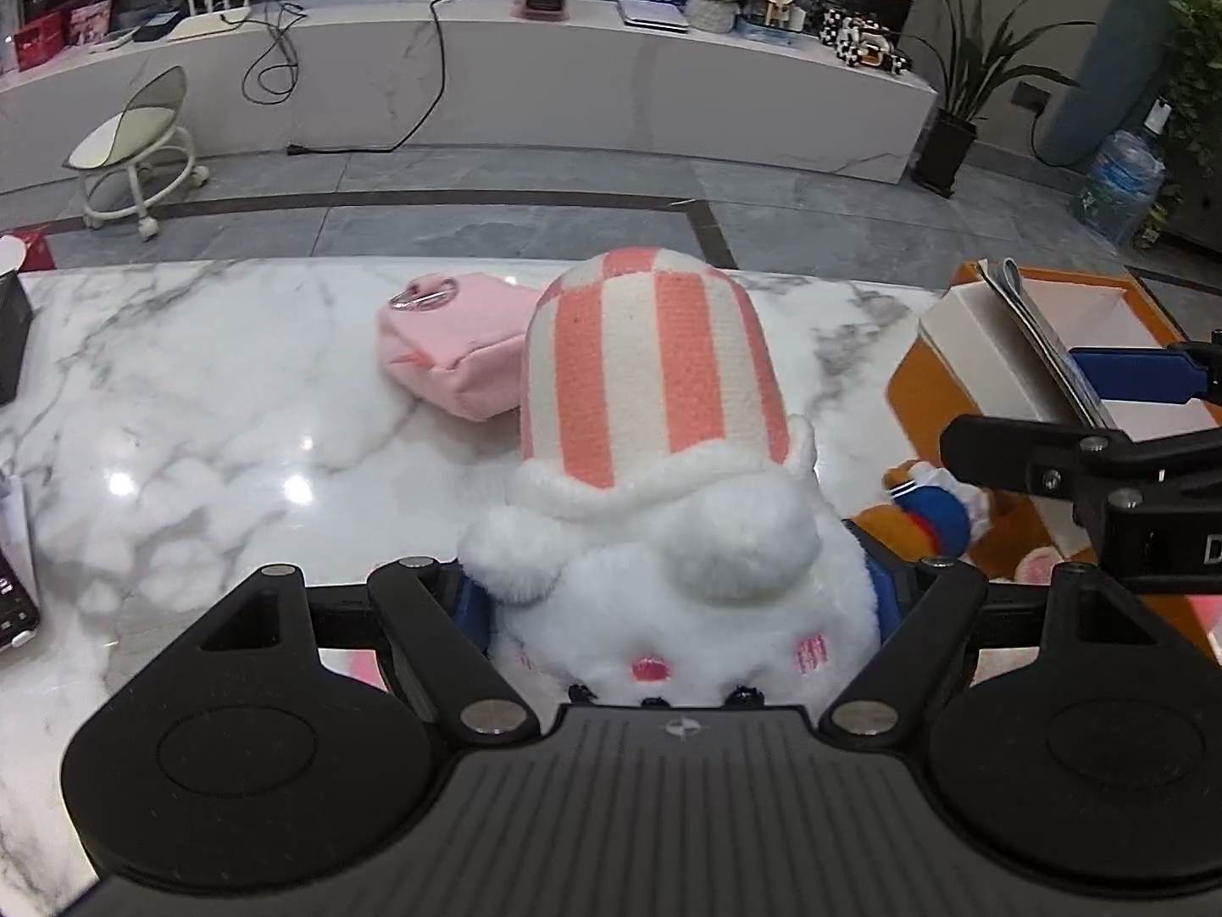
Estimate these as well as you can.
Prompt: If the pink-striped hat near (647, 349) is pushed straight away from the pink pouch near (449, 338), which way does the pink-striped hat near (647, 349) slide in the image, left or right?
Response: right

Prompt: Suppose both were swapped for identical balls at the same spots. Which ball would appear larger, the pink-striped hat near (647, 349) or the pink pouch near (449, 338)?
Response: the pink-striped hat

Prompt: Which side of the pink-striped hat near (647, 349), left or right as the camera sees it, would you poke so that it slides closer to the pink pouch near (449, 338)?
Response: right

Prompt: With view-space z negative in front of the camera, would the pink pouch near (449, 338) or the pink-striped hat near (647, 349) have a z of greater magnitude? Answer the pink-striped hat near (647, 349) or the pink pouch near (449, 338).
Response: the pink pouch

